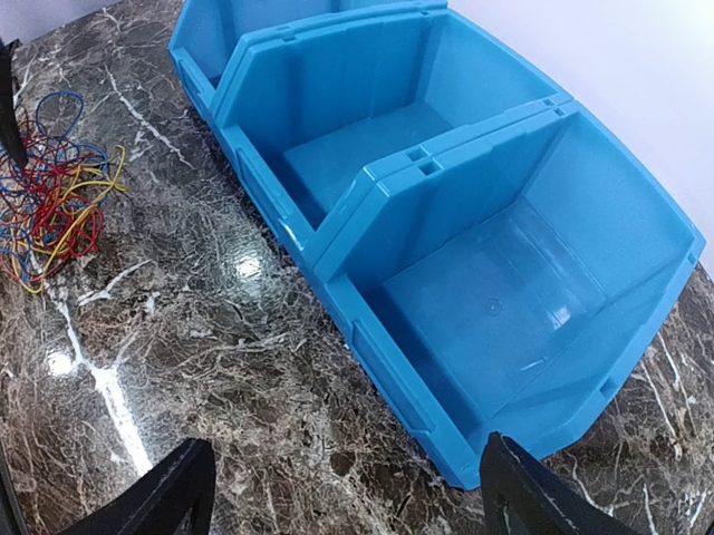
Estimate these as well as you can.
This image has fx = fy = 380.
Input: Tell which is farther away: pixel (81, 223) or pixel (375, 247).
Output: pixel (81, 223)
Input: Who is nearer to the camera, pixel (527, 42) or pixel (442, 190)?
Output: pixel (442, 190)
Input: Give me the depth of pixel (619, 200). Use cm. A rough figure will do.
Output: 24 cm
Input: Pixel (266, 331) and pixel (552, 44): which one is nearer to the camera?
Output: pixel (266, 331)
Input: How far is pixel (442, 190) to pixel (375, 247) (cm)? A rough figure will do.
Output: 5 cm
